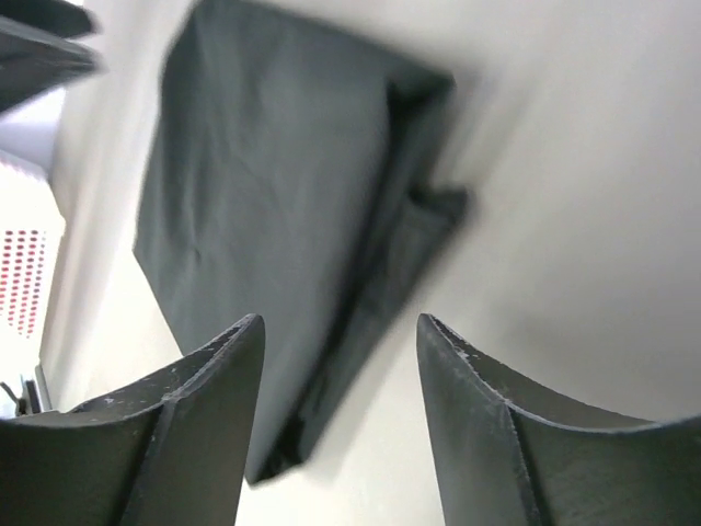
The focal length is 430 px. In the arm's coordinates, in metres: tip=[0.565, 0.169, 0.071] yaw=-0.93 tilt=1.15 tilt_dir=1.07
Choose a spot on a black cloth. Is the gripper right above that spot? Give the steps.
Black cloth: pixel (290, 210)
Where the gripper would land: (414, 322)
Error right in the image ≈ -0.054 m
Error up in the image ≈ 0.053 m
Image right, in the arm's axes = (cos(yaw), sin(yaw)) = (cos(-0.93), sin(-0.93)) = (0.598, -0.802)
Image up, in the arm's axes = (-sin(yaw), cos(yaw)) = (0.802, 0.598)
Move = error right × image right + error up × image up = -0.054 × (0.598, -0.802) + 0.053 × (0.802, 0.598) = (0.010, 0.075) m
Target = tip + move = (0.565, 0.169) + (0.010, 0.075) = (0.575, 0.244) m
Distance to move = √(0.010² + 0.075²) = 0.076 m
Lined up (within 0.02 m)? 0.076 ≥ 0.02, so no
